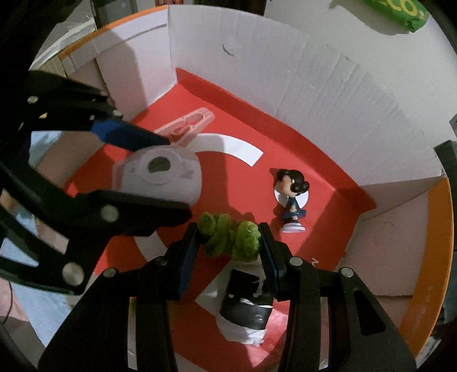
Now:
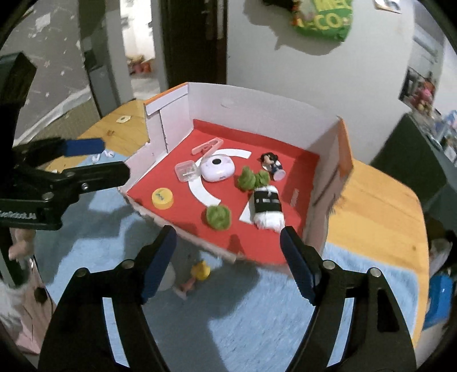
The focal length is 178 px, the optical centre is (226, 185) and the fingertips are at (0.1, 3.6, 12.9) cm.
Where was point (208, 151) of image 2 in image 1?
[182, 137]
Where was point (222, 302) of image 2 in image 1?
out of view
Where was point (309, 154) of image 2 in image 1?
[361, 194]
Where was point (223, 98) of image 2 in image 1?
[227, 36]
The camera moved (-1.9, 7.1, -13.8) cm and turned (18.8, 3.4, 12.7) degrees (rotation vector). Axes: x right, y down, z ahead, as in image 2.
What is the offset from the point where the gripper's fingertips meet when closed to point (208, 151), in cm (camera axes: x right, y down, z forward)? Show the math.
Same point in image 1: (182, 137)
Lens distortion: small
With the camera's turn undone = (182, 137) rotated by (-18.8, -3.4, -12.7) degrees = (169, 208)
Parallax in y = 208 - 151 = 57 px
Pixels from centre = 208 - 185 = 23 px
Depth = (focal length × move down - pixels from centre × move ahead) / parallax = (178 × 7.1 - 23 × (-13.8)) / 57 = (1263.8 - (-317.4)) / 57 = 1581.2 / 57 = 27.7 cm
Right of the camera ≈ -3.0 cm
Down from the camera ≈ -5.4 cm
From the fingertips = (right, down, depth) - fingertips = (-3.0, -5.4, 27.7) - (0.1, 3.6, 12.9) = (-3.1, -9.0, 14.8) cm
Between the fingers? no
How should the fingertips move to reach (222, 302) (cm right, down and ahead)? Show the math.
Same point in image 1: out of view, so can't triangulate
Depth ≈ 14.8 cm
Right of the camera ≈ -0.4 cm
Down from the camera ≈ 11.5 cm
From the fingertips = (right, down, depth) - fingertips = (-0.4, 11.5, 14.8) - (0.1, 3.6, 12.9) = (-0.5, 7.9, 1.9) cm
Between the fingers? no
